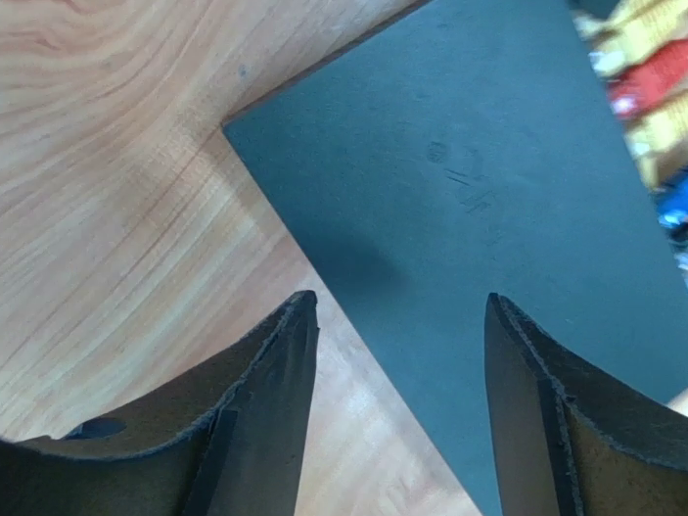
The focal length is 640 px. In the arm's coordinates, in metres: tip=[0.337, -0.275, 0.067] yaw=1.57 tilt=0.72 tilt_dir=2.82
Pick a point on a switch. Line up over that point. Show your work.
Switch: at (473, 211)
Where the gripper would land: (370, 276)
Error right in the picture ≈ 0.030 m
Error up in the picture ≈ 0.018 m
Picture right, in the arm's axes = (cos(yaw), sin(yaw)) = (cos(1.57), sin(1.57)) = (0.001, 1.000)
Picture up, in the arm's axes = (-sin(yaw), cos(yaw)) = (-1.000, 0.001)
Move = error right * picture right + error up * picture up = 0.030 * (0.001, 1.000) + 0.018 * (-1.000, 0.001) = (-0.018, 0.030) m
New position = tip + move = (0.337, -0.275) + (-0.018, 0.030) = (0.319, -0.245) m
Length of the move = sqrt((-0.018)^2 + 0.030^2) = 0.035 m
Lined up already (within 0.02 m)? 0.035 >= 0.02, so no
